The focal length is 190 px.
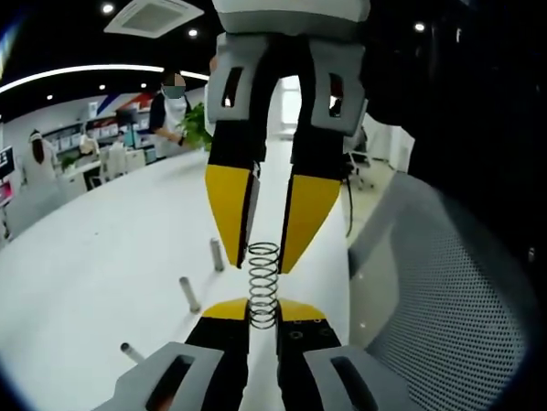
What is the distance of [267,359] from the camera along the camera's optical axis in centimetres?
15.4

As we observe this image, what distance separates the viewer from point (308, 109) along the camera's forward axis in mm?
81

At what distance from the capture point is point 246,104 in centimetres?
8.1

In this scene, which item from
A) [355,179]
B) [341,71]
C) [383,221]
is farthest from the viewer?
[355,179]

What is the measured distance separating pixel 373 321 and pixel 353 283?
0.088 m

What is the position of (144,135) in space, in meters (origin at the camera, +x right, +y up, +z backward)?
(-3.074, 1.707, -3.652)

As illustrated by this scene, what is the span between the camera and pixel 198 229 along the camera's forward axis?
395 millimetres

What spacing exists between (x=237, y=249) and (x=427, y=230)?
218 mm

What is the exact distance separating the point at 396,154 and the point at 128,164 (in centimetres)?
507.3

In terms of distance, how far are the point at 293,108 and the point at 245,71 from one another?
472.2 centimetres

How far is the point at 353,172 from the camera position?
3.159 metres

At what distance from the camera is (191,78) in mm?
4180

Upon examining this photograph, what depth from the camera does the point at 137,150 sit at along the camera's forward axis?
2702 mm

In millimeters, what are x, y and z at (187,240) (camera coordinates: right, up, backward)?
(-172, -69, -355)

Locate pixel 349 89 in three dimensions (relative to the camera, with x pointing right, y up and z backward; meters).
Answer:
(0.038, 0.057, -0.078)

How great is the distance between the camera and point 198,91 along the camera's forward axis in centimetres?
446.9

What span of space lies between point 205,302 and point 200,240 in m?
0.157

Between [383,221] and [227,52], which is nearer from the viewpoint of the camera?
[227,52]

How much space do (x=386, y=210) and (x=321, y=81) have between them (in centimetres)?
25.1

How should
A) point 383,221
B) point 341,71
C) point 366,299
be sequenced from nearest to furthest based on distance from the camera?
point 341,71 < point 366,299 < point 383,221

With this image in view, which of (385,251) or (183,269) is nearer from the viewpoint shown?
(385,251)

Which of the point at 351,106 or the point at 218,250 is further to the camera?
the point at 218,250

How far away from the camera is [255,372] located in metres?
0.140
